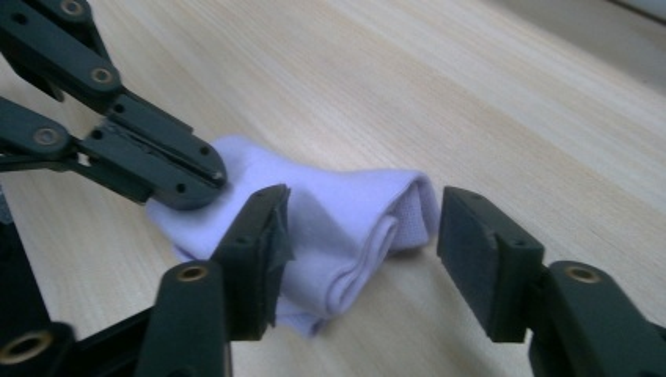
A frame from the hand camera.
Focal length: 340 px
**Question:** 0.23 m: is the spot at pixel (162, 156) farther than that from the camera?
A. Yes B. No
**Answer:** B. No

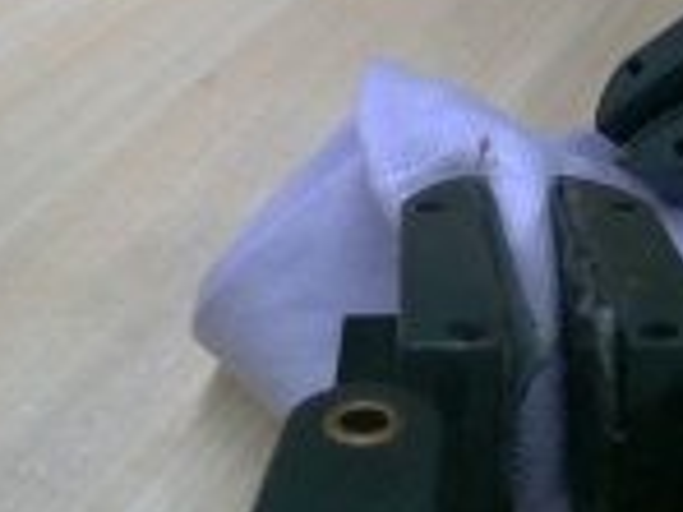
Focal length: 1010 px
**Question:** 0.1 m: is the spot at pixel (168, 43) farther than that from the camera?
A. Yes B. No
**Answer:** A. Yes

